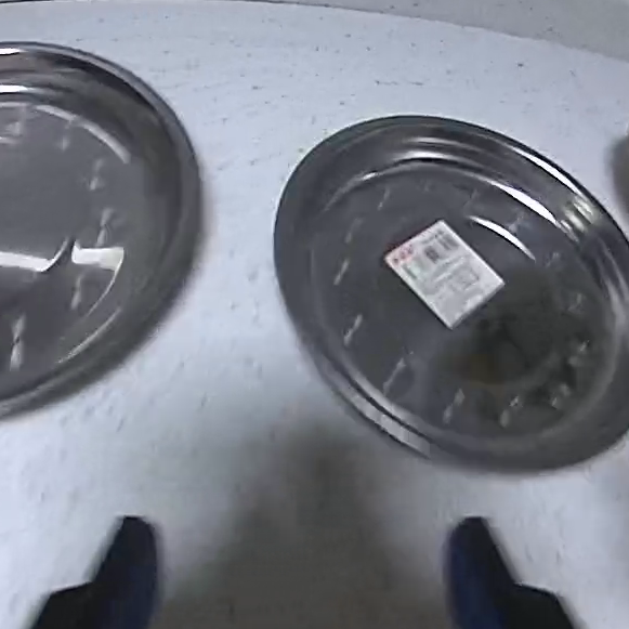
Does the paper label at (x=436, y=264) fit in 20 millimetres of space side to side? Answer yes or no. no
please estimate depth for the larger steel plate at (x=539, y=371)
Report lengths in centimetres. approx. 24.8 centimetres
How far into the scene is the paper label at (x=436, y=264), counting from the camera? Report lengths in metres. approx. 0.264 metres
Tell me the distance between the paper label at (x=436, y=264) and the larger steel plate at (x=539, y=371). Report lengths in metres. approx. 0.059 metres
